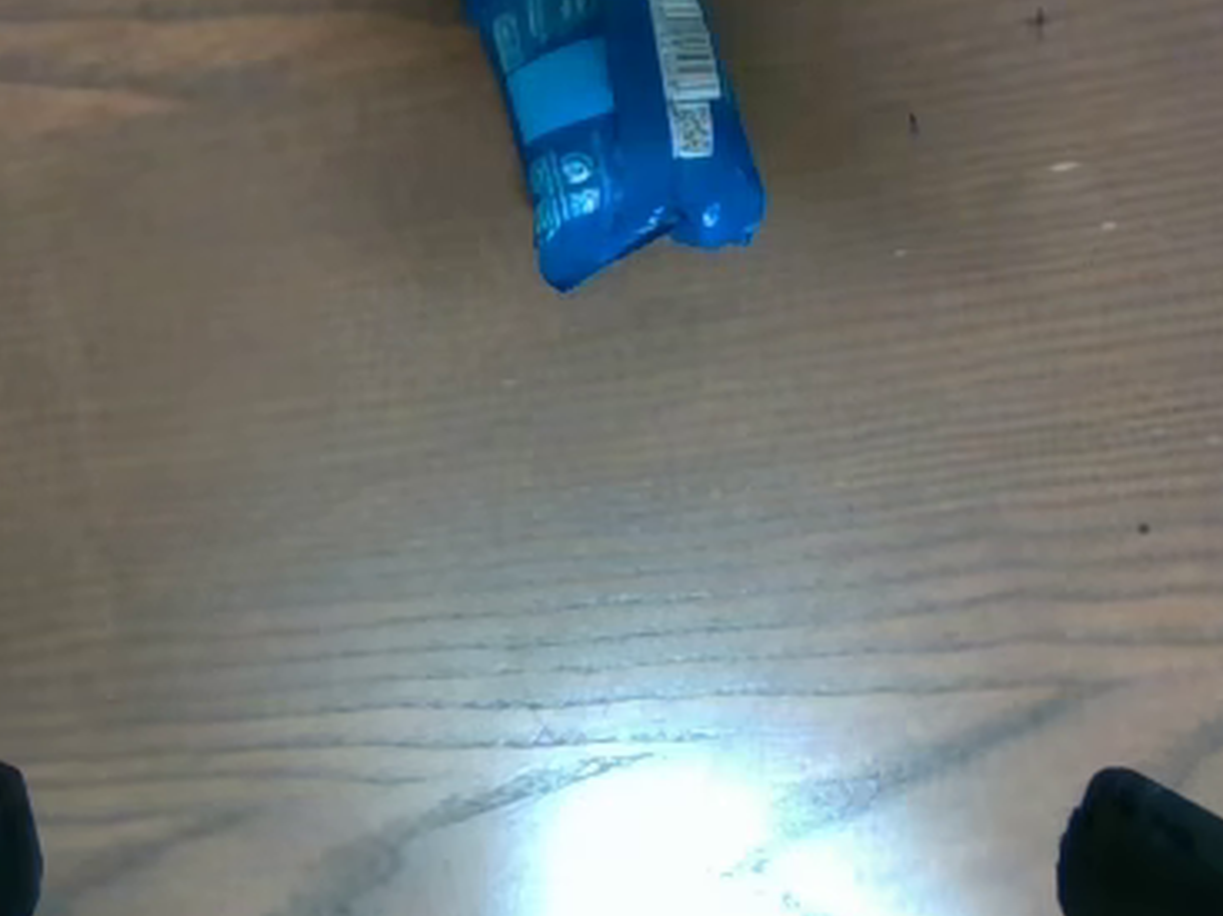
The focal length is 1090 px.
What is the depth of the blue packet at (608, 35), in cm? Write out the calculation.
Physical size ≈ 4.7 cm
Endpoints: (493, 72), (700, 7)
Size in the image = √((700 - 493)² + (72 - 7)²) = 217 px
Distance = focal length × physical size / size in the image = 1090 × 4.7 / 217 = 23.6 cm
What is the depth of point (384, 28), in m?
0.268
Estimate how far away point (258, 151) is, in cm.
27.1
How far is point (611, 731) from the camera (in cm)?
27.7
